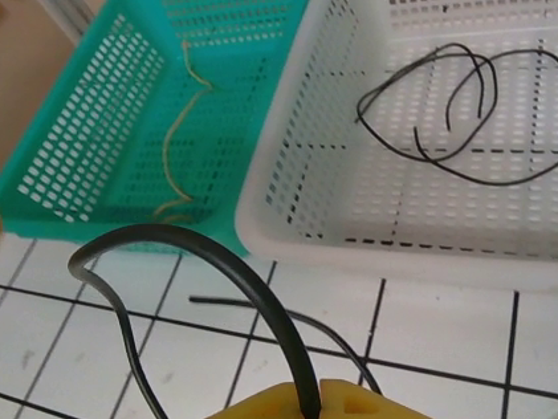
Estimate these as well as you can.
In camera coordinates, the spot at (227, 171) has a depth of 539 millimeters.
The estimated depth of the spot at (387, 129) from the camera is 496 millimeters.
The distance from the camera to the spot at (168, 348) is 454 millimeters.
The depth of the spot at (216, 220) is 374 millimeters.
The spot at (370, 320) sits 403 millimeters from the camera.
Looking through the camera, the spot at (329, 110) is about 471 millimeters away.
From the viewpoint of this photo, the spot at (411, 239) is 423 millimeters away.
